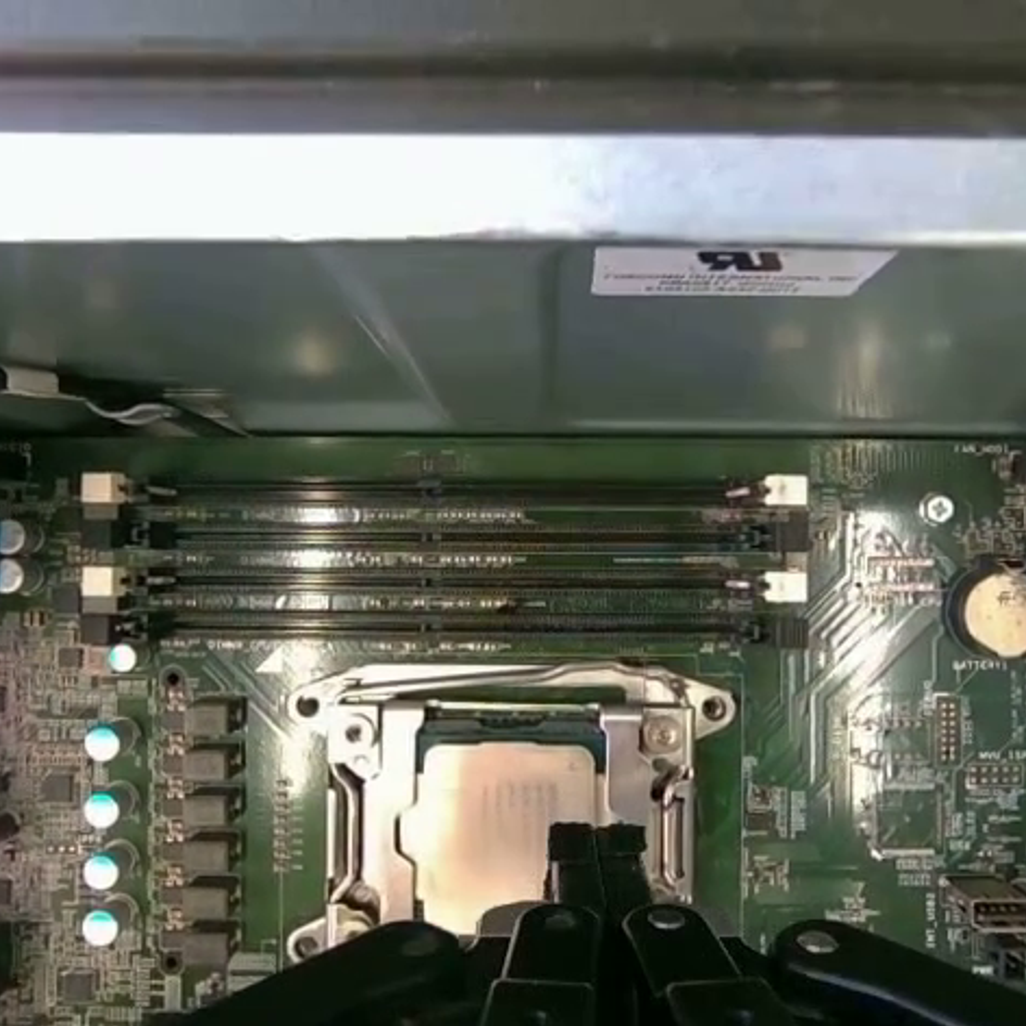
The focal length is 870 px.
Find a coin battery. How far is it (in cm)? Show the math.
Location: (1001, 616)
Edge pixels: (987, 655), (1010, 563)
Span in pixels = √((1010 − 987)² + (655 − 563)²) = 95 px
Actual span ≈ 2.2 cm
Depth = focal length × actual span ÷ span in pixels = 870 × 2.2 ÷ 95 = 20.1 cm
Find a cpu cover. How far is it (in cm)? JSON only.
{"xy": [361, 766], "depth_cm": 19.8}
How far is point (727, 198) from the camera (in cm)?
5.3
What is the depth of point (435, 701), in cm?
19.7
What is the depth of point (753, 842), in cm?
19.9
